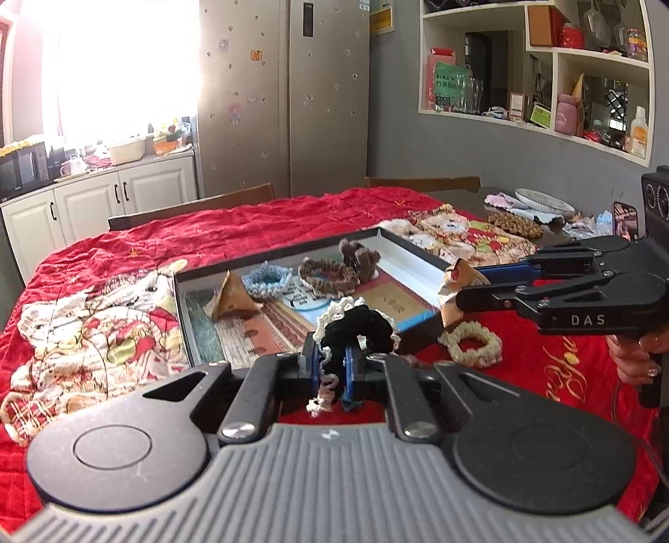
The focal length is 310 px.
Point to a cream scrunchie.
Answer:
[473, 343]

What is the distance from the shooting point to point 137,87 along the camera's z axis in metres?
1.575

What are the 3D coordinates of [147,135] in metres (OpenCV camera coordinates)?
(-1.095, -0.775, 1.505)

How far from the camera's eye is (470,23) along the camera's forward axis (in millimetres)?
1037

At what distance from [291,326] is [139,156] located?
5.761ft

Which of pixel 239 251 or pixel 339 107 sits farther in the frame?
pixel 339 107

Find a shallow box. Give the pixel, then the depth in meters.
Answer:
(412, 249), 0.439 meters

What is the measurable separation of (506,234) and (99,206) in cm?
191.4

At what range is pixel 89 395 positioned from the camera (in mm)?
216

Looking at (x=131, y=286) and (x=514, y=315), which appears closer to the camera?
(x=514, y=315)

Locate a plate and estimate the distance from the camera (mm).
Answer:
(544, 201), 784 mm

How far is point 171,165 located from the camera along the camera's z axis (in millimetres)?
1540

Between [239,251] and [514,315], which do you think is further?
[239,251]

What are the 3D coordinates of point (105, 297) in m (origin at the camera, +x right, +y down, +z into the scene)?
(-0.325, 0.046, 0.362)

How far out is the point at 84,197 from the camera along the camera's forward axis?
4.379 ft

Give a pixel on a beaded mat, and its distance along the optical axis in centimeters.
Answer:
(514, 224), 67.5 centimeters

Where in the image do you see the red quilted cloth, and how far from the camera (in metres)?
[259, 226], 0.570 metres

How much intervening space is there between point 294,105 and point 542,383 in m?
1.513

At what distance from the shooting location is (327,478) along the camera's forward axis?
4.6 cm

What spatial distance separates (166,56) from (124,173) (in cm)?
94.3

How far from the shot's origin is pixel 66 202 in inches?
50.54

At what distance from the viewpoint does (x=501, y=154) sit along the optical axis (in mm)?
1031
